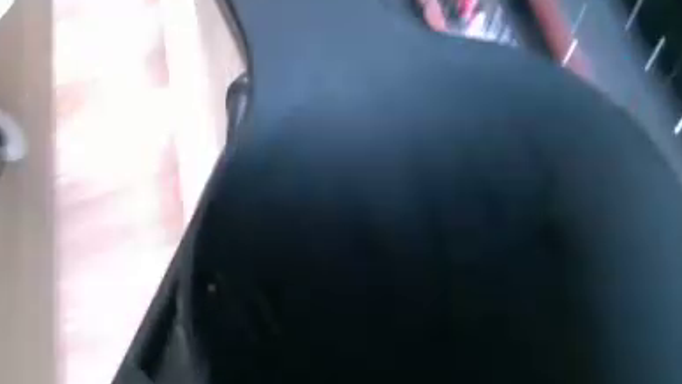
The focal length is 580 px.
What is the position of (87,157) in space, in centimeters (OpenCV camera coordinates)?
(-29.0, -4.0, 63.7)

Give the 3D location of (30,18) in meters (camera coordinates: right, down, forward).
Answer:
(-0.386, -0.217, 0.695)

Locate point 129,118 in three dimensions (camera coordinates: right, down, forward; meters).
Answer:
(-0.240, -0.083, 0.639)

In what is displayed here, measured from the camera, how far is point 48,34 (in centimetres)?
72.0

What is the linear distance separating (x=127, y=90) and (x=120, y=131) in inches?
2.04

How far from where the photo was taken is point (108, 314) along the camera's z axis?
557 mm

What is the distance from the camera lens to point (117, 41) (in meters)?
0.686

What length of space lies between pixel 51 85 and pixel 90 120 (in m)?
0.090

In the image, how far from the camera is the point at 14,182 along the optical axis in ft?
1.866

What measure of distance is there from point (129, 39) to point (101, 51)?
4.1cm

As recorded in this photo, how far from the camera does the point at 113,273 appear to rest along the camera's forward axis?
22.54 inches

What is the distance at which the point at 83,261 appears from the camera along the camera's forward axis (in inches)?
23.15

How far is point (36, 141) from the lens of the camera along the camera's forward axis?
62.4 centimetres

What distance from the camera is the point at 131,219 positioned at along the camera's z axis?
59.1 centimetres

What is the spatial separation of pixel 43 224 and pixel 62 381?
6.65 inches

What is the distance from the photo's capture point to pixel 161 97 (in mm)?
638

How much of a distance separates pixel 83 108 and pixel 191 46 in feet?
0.966
